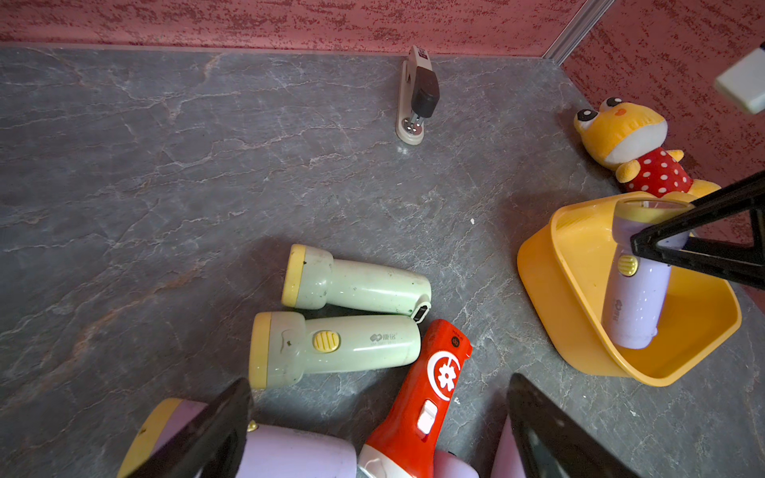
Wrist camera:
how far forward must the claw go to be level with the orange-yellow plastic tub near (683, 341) 13.3 centimeters
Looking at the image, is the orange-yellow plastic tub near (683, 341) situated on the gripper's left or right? right
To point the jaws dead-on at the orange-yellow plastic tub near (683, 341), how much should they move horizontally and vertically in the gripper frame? 30.6 centimeters to the right / 12.1 centimeters down
